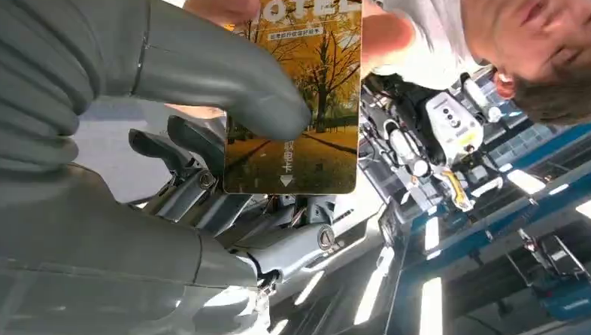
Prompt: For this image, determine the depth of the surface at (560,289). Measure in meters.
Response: 1.65

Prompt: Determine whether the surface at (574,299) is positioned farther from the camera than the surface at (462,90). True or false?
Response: False

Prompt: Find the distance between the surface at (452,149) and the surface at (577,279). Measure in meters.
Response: 0.90

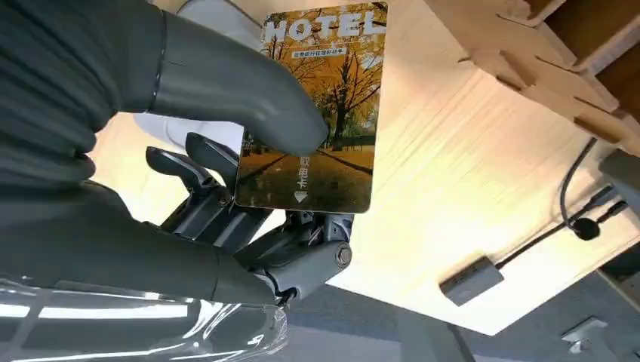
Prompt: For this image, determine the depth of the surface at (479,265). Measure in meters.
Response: 0.39

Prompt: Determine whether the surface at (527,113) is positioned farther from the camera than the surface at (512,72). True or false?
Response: True

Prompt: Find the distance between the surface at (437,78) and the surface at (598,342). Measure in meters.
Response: 3.89

